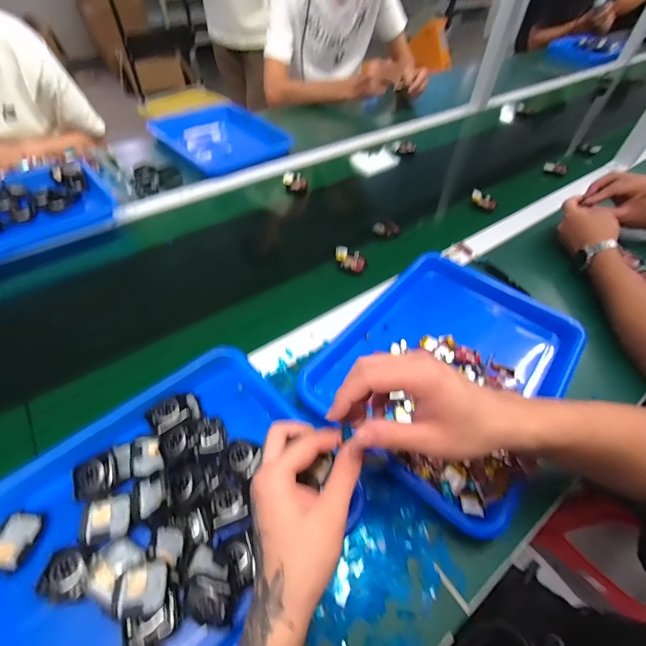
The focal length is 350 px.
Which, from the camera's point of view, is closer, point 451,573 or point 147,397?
point 451,573

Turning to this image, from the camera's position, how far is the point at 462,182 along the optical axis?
3.932ft

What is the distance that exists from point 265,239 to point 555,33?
1713mm

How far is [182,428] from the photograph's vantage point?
1.179 ft

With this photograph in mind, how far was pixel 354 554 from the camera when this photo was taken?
1.058ft

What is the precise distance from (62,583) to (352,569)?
24.3cm

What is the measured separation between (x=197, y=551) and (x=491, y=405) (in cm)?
27.5

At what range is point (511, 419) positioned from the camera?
0.821ft

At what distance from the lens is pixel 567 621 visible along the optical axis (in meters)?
0.423

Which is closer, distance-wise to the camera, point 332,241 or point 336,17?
point 336,17

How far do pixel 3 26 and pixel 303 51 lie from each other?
723 mm

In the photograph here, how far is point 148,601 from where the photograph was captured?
28.2cm

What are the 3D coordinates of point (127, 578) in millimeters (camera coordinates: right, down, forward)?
(-163, 214, 291)

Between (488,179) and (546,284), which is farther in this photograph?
(488,179)

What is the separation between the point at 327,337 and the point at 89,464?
0.967 feet

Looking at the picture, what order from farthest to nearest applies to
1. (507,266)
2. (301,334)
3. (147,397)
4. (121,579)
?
(507,266) > (301,334) > (147,397) > (121,579)

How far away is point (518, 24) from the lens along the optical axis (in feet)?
5.762

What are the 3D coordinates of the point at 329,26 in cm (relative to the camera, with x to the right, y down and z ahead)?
(1.9, -87.1, 102.3)

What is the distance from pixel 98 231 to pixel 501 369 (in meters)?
0.687

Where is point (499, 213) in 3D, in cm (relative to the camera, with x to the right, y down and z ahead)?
(56.8, -35.3, 112.1)

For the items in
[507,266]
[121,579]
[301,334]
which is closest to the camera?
[121,579]

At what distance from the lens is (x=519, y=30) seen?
5.839 feet

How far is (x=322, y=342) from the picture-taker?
18.64 inches
